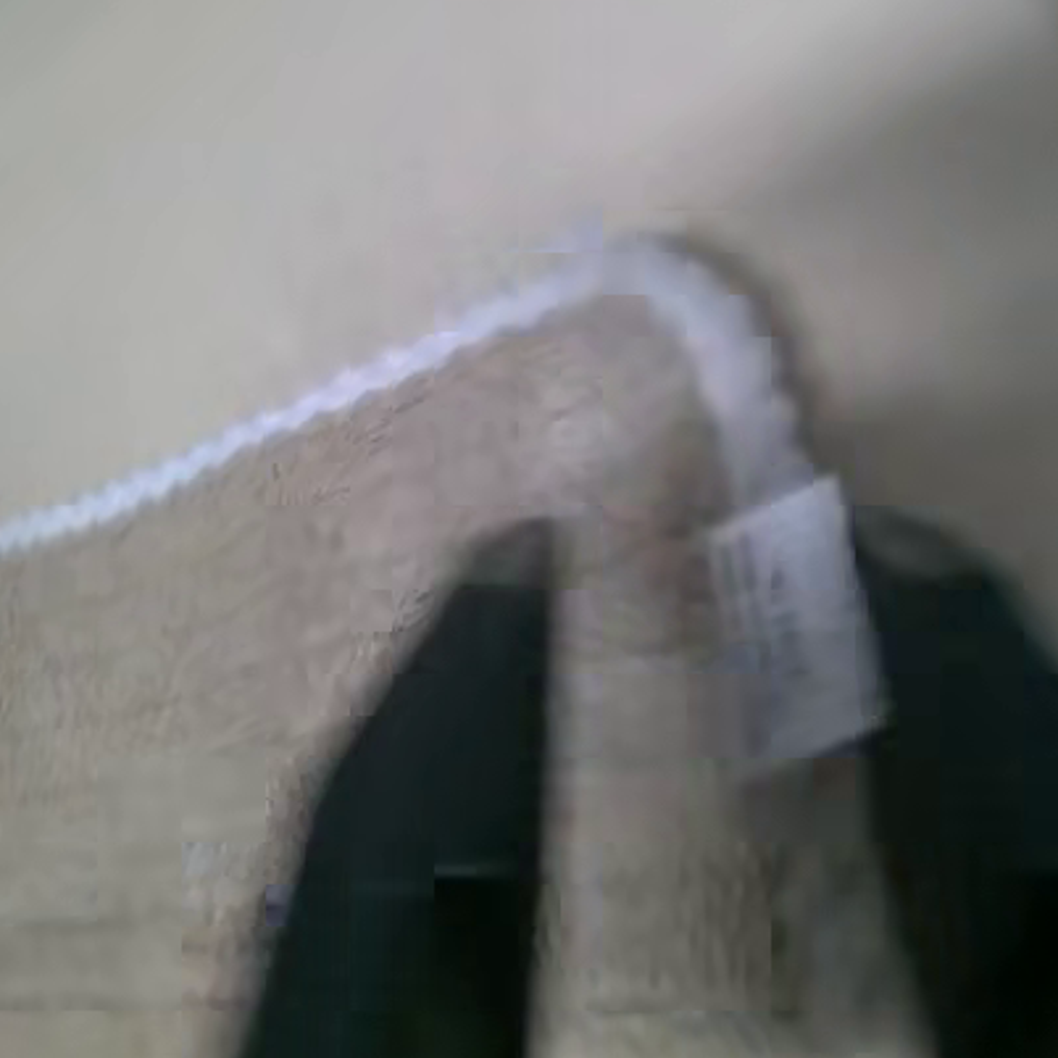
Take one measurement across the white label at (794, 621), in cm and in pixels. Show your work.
Real span ≈ 2.6 cm
Edge pixels: (769, 501), (822, 754)
Span in the image = √((822 − 769)² + (754 − 501)²) = 258 px
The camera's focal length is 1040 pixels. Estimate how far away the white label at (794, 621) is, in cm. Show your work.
Depth = focal length × real span / span in the image = 1040 × 2.6 / 258 = 10.5 cm
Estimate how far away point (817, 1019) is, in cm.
8.9
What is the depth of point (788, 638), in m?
0.10
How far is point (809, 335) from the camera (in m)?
0.13
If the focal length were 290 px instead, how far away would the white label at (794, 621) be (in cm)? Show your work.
Depth = focal length × real span / span in the image = 290 × 2.6 / 258 = 2.9 cm
